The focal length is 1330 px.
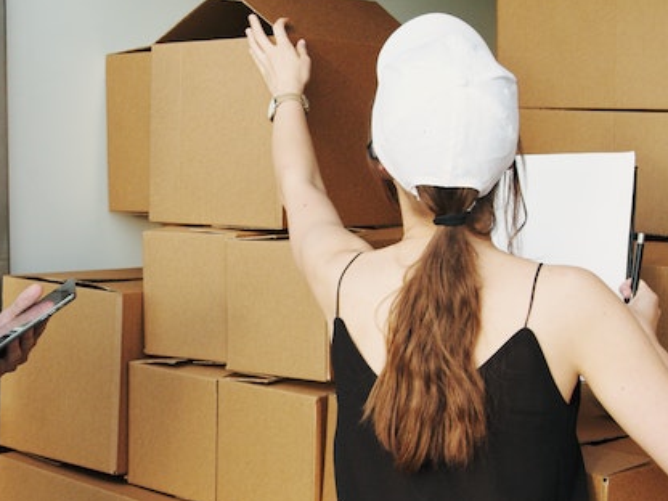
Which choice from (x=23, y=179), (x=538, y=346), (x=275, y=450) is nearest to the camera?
(x=538, y=346)

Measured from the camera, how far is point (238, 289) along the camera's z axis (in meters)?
2.07

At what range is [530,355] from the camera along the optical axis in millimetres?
1381

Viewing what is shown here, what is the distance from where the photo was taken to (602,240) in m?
1.78

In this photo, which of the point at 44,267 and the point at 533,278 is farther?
the point at 44,267

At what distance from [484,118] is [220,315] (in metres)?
0.83

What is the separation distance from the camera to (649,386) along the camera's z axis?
4.43 ft

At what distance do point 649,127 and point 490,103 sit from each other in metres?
0.88

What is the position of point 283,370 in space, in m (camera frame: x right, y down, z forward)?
(-0.08, 0.18, 2.03)

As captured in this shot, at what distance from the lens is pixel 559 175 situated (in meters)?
1.83

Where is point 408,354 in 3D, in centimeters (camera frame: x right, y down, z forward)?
(8, 11, 140)

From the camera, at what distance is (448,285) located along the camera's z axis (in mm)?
1393

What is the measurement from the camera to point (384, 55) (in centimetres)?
149

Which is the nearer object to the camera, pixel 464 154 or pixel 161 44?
pixel 464 154

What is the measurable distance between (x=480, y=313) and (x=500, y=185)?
0.57 feet

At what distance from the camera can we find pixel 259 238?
6.77 ft

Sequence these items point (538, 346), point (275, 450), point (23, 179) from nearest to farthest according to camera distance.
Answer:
point (538, 346) < point (275, 450) < point (23, 179)

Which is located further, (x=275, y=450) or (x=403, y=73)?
(x=275, y=450)

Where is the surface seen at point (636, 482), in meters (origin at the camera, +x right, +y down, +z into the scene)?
(0.36, 0.28, 1.63)

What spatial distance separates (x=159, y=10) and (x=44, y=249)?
0.51 meters

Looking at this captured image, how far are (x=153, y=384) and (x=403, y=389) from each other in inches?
33.0

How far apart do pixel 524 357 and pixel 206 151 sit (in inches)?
34.4

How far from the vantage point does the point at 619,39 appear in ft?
7.36
